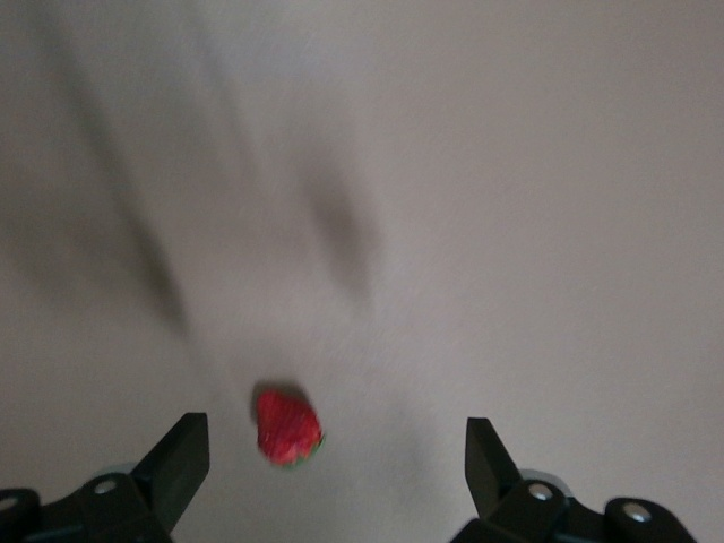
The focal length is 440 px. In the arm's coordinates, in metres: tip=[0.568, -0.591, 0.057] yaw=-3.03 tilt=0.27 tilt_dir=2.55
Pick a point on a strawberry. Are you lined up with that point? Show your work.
Strawberry: pixel (285, 428)
Spot straight below the gripper: (319, 367)
Error right in the picture ≈ -0.020 m
Error up in the picture ≈ -0.022 m
Picture right, in the arm's axes = (cos(yaw), sin(yaw)) = (cos(-3.03), sin(-3.03)) = (-0.994, -0.111)
Picture up, in the arm's axes = (-sin(yaw), cos(yaw)) = (0.111, -0.994)
Move = error right × picture right + error up × picture up = -0.020 × (-0.994, -0.111) + (-0.022) × (0.111, -0.994) = (0.017, 0.024) m
Goal = tip + move = (0.568, -0.591) + (0.017, 0.024) = (0.585, -0.567) m
Distance to move = √(0.017² + 0.024²) = 0.029 m
Lined up (within 0.02 m)? 0.029 ≥ 0.02, so no
